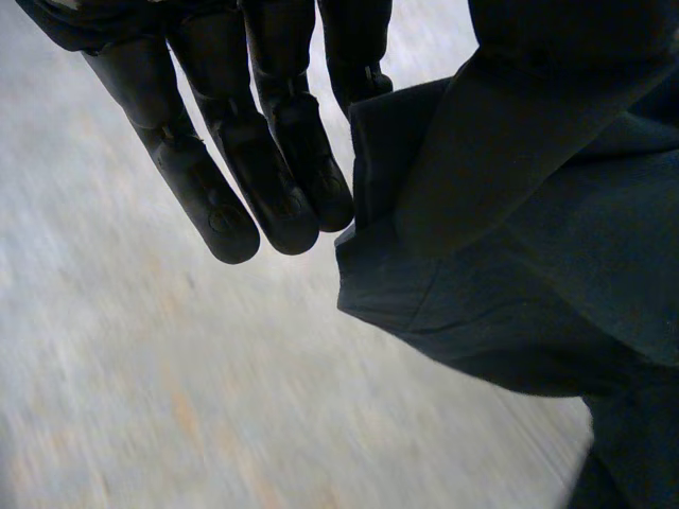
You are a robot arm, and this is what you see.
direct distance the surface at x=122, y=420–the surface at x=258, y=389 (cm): 17.3
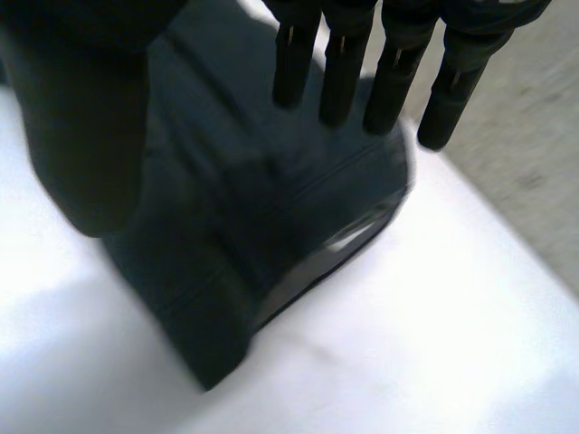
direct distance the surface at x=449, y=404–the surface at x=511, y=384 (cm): 8.9
